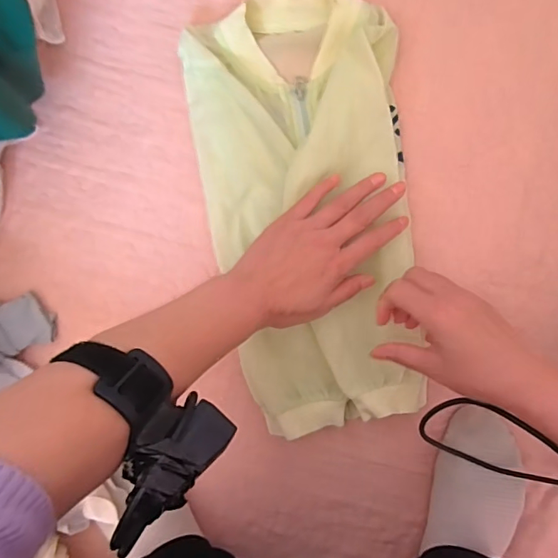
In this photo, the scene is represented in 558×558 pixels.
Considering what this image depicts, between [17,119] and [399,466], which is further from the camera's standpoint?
[399,466]

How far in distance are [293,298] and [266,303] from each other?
0.024 meters

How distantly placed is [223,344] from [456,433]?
0.895 ft

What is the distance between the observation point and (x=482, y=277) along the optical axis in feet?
1.447

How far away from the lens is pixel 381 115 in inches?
16.29

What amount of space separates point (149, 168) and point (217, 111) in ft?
0.296

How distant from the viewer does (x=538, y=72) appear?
0.419 meters

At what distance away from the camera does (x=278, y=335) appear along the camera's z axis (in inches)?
17.30

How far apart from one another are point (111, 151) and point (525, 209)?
40.9cm

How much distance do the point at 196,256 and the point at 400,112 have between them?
24.5 centimetres

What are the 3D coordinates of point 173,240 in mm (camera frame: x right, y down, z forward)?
(-104, -39, 475)

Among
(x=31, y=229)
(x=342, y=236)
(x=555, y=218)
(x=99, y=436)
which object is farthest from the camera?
(x=31, y=229)

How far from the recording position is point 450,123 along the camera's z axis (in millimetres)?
430

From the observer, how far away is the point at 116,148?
470 millimetres

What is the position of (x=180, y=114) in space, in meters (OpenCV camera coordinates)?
(-0.096, -0.162, 0.466)

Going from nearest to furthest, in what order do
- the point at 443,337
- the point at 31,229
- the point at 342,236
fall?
the point at 443,337, the point at 342,236, the point at 31,229

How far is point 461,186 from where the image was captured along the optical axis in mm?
433

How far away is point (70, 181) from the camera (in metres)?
0.478

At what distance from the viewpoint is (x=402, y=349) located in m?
0.368

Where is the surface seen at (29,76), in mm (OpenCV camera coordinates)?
(-215, -176, 421)

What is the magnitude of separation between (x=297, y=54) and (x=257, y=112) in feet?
0.226

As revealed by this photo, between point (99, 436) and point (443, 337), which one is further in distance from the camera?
point (443, 337)

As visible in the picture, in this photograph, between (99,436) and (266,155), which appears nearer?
(99,436)
